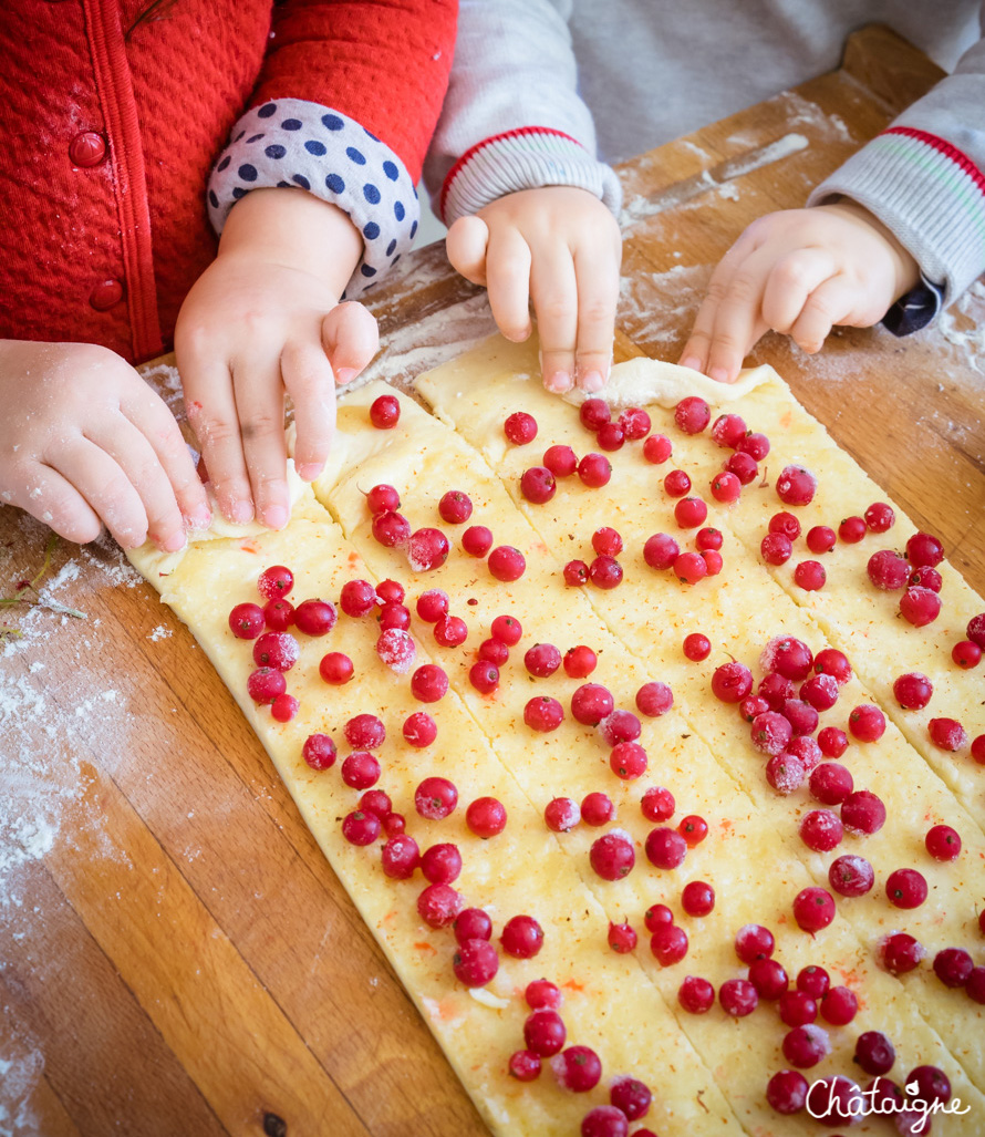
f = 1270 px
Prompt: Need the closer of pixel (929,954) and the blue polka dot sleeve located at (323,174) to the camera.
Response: pixel (929,954)

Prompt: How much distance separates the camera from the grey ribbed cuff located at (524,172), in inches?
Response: 17.4 inches

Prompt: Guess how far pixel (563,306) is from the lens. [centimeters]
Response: 41.5 centimeters

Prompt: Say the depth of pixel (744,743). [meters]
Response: 0.367 meters

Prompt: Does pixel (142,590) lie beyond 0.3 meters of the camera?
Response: yes

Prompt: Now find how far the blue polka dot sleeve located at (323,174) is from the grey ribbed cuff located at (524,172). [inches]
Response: 2.9 inches

